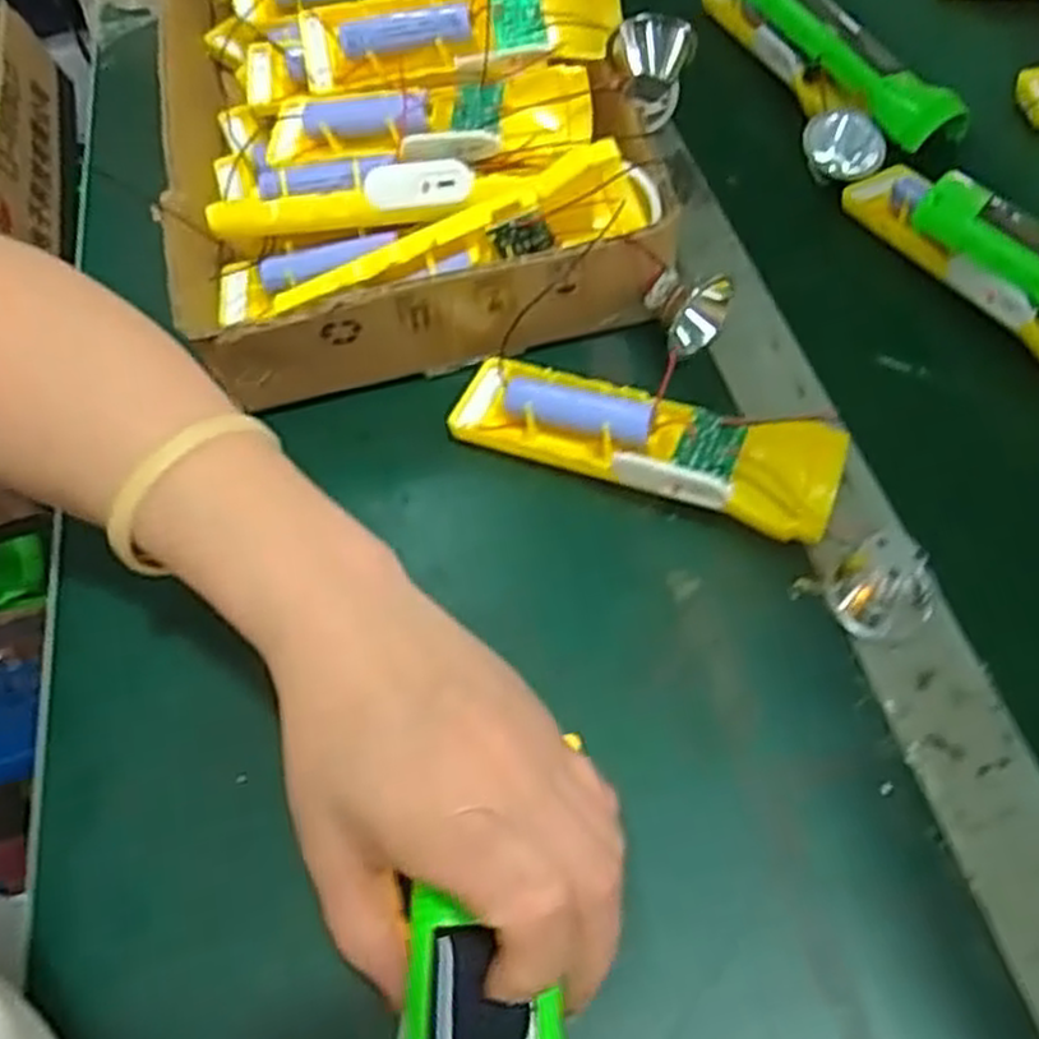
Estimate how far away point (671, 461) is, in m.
0.38
